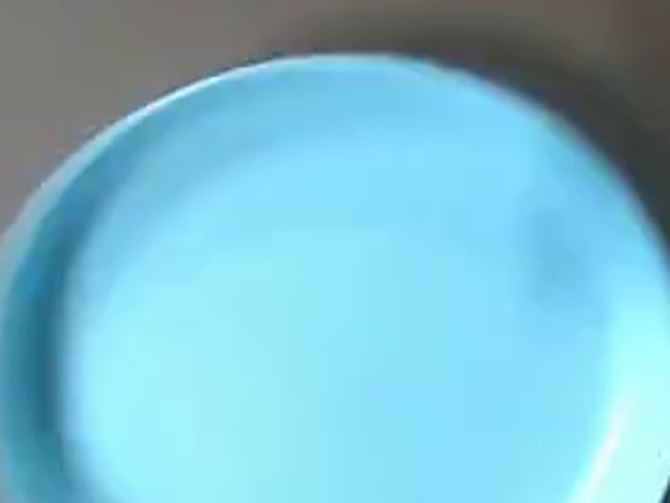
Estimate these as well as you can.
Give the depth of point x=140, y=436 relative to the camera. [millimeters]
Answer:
261
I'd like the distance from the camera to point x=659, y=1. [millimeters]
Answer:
236
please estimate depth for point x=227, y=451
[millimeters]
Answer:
263
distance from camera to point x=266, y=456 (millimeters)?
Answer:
264
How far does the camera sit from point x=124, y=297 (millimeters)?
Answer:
249
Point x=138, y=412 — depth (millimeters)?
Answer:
259
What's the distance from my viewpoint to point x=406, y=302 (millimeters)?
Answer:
253
